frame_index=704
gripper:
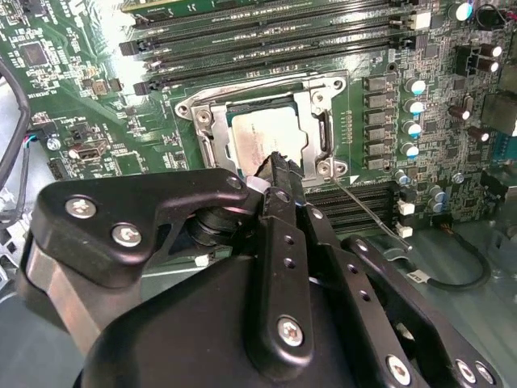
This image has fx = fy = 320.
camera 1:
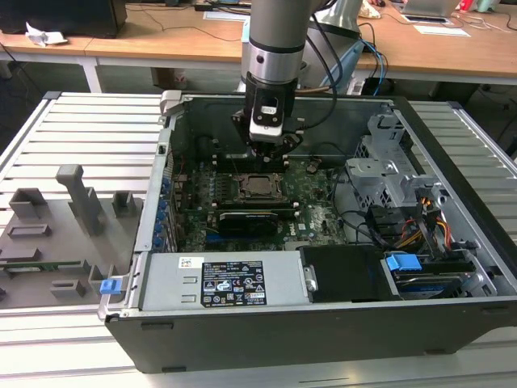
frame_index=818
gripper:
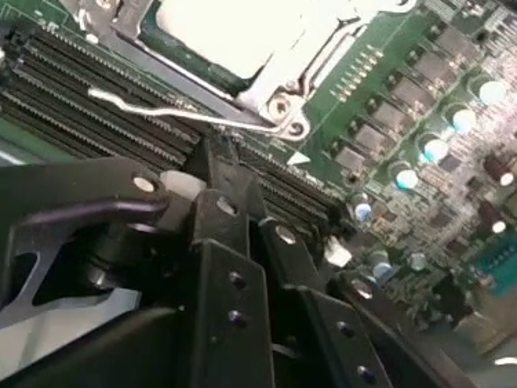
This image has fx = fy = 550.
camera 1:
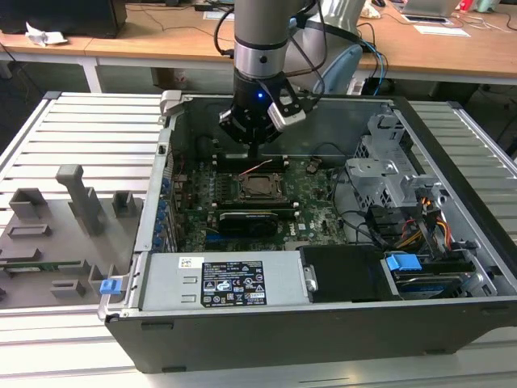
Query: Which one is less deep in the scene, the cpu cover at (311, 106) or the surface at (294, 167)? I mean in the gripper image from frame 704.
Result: The surface at (294, 167)
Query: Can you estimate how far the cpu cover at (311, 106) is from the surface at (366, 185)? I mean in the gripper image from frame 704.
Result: 7.2 centimetres
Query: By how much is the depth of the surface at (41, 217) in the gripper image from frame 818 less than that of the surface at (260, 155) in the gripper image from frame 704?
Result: 11.9 centimetres
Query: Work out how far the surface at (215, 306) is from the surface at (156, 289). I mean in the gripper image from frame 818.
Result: 2.9 centimetres
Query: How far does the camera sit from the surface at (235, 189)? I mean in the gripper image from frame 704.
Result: 11.1 centimetres
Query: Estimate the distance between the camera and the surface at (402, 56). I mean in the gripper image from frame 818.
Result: 19.6 centimetres
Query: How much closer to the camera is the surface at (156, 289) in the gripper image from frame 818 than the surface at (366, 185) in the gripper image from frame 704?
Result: 11.5 centimetres
